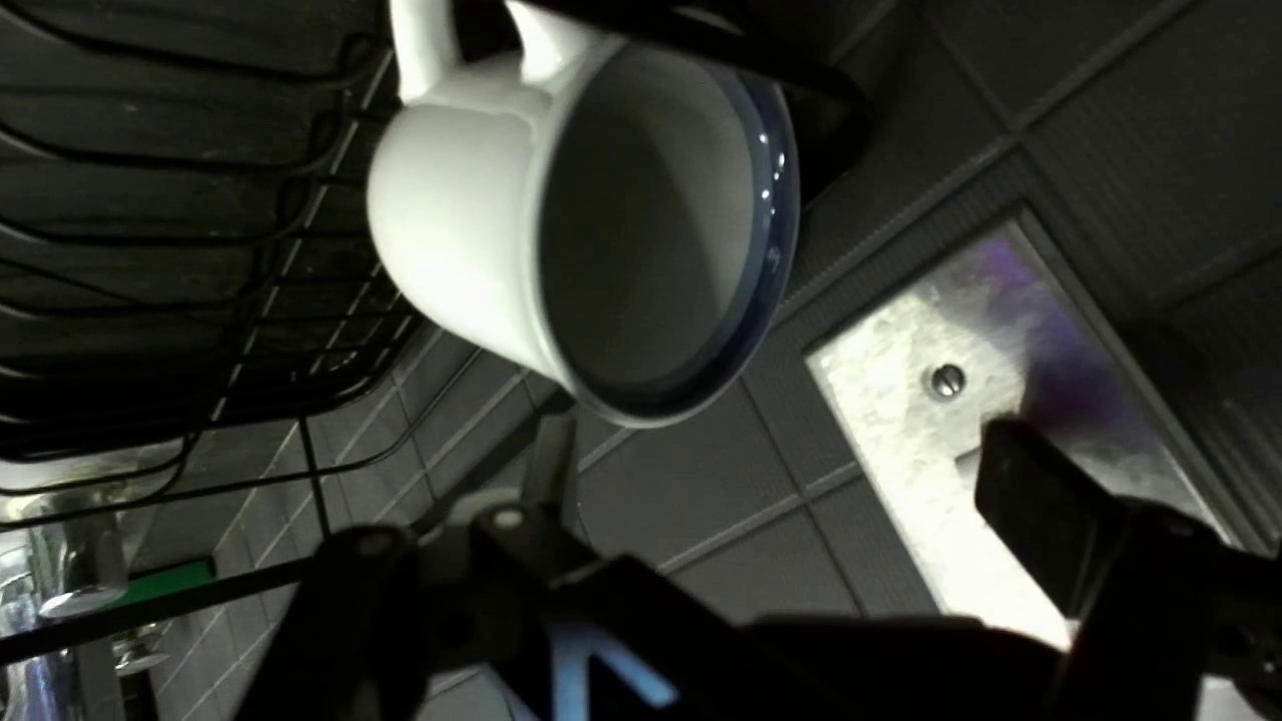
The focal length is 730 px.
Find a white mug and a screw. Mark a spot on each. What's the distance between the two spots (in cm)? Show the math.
White mug: at (585, 206), depth ≈ 18.6 cm
Screw: at (945, 379), depth ≈ 17.6 cm
Gap in the image plane ≈ 9.7 cm
Depth gap = 18.6 - 17.6 = 1.0 cm
Total distance = √(gap in the image plane² + depth gap²) = √(9.7² + 1.0²) = 9.8 cm
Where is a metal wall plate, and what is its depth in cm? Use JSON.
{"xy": [990, 343], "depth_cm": 16.9}
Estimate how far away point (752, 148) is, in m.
0.191
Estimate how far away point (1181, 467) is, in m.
0.146
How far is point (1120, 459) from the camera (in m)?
0.153
